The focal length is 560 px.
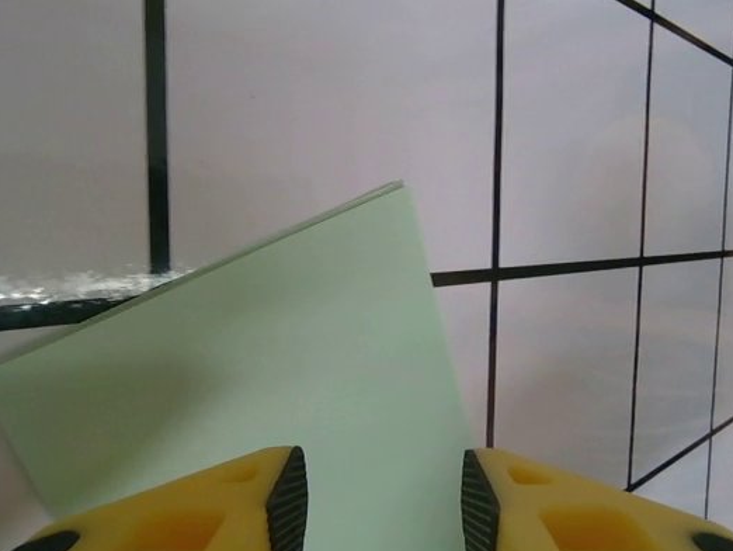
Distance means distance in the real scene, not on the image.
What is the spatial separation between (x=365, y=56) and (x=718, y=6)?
235 millimetres

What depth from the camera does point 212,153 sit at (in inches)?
4.24

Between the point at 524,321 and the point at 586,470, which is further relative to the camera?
the point at 586,470

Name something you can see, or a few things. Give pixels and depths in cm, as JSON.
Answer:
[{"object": "flat paper", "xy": [254, 366], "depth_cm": 11.7}]

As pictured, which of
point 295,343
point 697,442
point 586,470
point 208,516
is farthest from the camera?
point 697,442

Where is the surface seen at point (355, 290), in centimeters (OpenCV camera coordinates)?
(-0.2, 0.4, 13.3)

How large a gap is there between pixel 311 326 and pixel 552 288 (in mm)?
99

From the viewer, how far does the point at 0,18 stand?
3.32 inches

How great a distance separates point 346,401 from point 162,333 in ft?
0.160

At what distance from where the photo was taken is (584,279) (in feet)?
0.662

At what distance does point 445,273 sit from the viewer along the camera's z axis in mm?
153

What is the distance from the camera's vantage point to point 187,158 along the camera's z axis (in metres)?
0.104

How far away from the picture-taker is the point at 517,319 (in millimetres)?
176

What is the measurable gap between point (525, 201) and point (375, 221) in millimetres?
63

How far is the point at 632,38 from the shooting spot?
212mm

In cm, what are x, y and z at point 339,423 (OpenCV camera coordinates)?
(-0.6, 3.5, 13.3)

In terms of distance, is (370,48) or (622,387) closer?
(370,48)

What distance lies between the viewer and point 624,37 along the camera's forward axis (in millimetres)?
207
